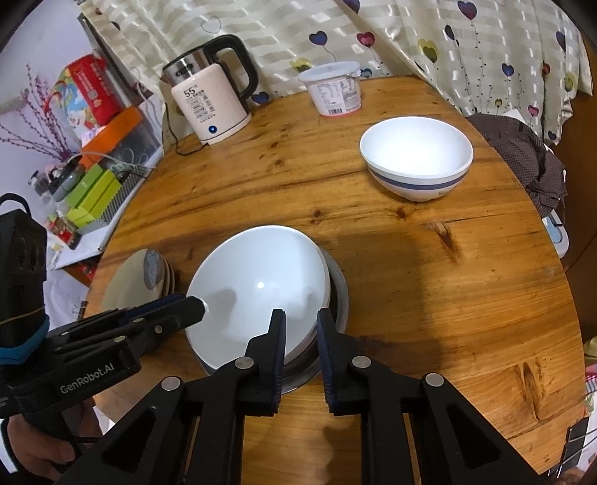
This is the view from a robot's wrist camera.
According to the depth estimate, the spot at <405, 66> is 47.2 cm from the camera.
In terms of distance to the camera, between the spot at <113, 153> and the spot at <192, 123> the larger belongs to the spot at <113, 153>.
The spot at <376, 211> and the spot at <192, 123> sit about 48.4 cm from each other.
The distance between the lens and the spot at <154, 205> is 43.7 cm.
